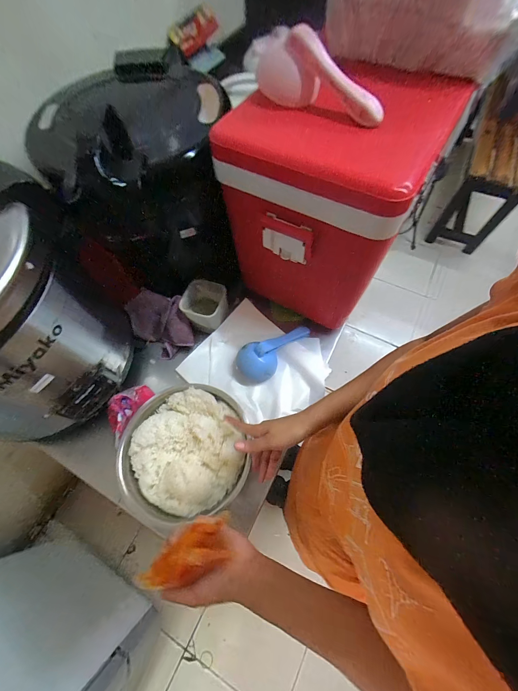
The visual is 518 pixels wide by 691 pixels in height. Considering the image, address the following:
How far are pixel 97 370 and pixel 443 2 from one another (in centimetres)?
86.3

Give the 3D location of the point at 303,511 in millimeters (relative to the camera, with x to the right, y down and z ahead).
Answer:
(64, 240, 387)

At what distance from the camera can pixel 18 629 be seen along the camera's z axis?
2.444ft

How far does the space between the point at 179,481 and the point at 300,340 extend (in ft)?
1.295

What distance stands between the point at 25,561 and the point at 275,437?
106.3 cm

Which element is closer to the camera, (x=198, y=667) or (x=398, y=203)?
(x=398, y=203)

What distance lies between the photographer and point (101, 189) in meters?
0.495

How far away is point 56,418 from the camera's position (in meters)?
0.493

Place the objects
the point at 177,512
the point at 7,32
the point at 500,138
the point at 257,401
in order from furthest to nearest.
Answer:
the point at 500,138 > the point at 7,32 > the point at 257,401 > the point at 177,512

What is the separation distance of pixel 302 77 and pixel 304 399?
54.7 cm

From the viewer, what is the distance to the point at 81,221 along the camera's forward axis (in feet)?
1.738

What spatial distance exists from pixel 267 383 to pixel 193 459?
8.92 inches

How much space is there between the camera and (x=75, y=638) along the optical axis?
0.802 meters

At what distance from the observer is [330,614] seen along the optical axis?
29.7cm

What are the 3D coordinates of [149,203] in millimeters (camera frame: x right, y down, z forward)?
(-212, -274, 519)

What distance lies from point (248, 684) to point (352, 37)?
1716 mm

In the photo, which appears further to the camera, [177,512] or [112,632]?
[112,632]

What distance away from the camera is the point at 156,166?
46.7cm

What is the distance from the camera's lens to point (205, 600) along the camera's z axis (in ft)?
0.962

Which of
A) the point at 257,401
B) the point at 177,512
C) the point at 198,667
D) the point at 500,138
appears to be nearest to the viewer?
the point at 177,512

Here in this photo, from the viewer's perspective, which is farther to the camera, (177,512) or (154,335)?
(154,335)

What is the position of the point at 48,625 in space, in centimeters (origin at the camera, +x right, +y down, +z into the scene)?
(-62.1, 82.6, 79.1)

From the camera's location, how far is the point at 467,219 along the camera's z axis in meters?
1.603
